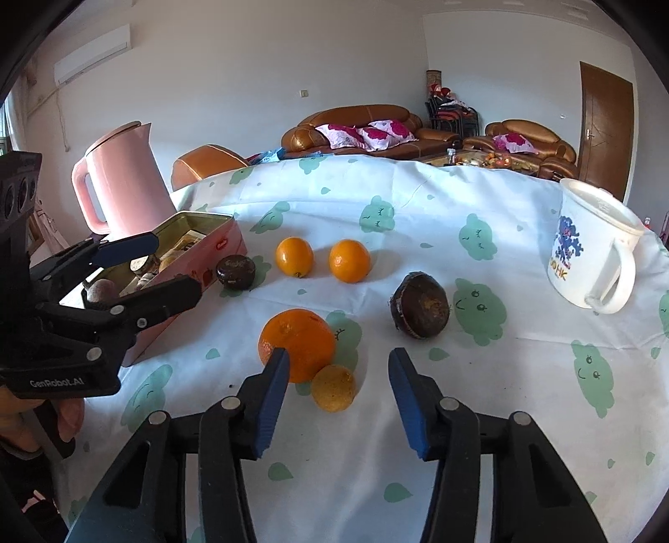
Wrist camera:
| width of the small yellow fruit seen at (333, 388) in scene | 25 mm |
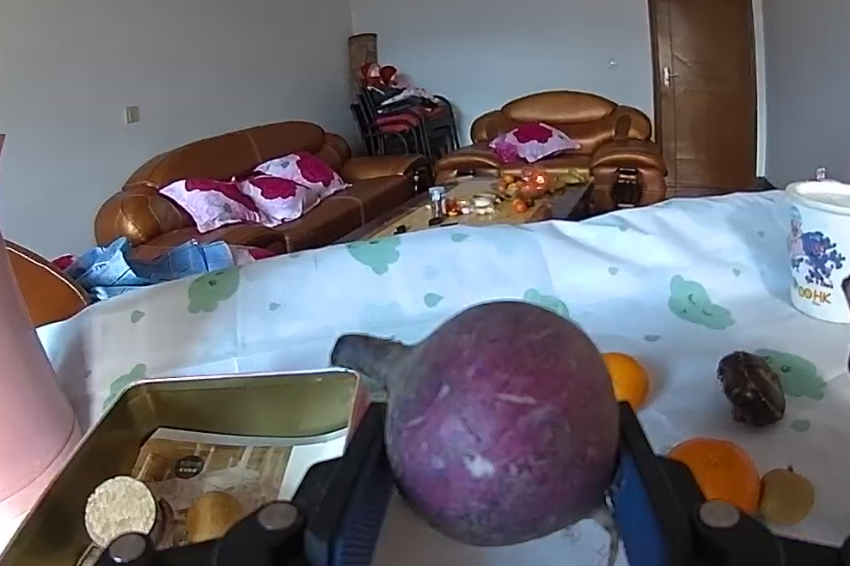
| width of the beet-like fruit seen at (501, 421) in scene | 43 mm |
